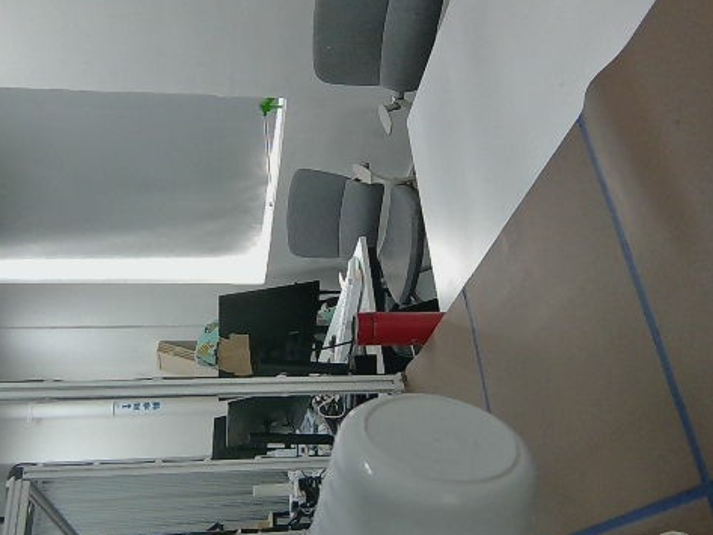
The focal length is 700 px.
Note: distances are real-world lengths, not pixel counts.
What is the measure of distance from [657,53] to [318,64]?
1.98 metres

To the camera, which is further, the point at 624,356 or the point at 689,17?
the point at 624,356

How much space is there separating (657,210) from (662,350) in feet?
0.41

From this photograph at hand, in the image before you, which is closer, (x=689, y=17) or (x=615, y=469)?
(x=689, y=17)

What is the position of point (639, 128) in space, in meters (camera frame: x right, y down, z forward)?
(0.266, -0.131, 0.667)

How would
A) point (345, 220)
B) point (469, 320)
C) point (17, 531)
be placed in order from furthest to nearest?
point (345, 220)
point (17, 531)
point (469, 320)

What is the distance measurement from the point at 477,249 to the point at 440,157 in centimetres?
29.1

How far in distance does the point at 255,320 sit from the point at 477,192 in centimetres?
108.5

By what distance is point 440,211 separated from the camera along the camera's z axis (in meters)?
1.53

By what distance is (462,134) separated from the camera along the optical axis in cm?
140.8

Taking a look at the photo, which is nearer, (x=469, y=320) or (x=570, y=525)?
(x=570, y=525)

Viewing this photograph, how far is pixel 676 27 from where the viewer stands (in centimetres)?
61.6

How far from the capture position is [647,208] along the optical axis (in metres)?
0.66

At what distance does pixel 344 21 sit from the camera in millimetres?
2416

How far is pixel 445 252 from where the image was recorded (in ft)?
4.95

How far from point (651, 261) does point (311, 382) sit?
848 millimetres

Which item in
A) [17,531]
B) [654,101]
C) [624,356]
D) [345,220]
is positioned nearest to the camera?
[654,101]

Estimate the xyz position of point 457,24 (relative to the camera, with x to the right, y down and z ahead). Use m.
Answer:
(0.206, -0.497, 1.434)

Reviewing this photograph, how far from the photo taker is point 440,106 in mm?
1529

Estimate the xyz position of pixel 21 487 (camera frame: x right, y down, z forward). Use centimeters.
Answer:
(-86.1, 56.7, 176.1)

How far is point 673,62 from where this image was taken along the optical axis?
0.62m

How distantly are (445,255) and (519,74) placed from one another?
463mm

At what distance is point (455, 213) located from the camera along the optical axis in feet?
4.75
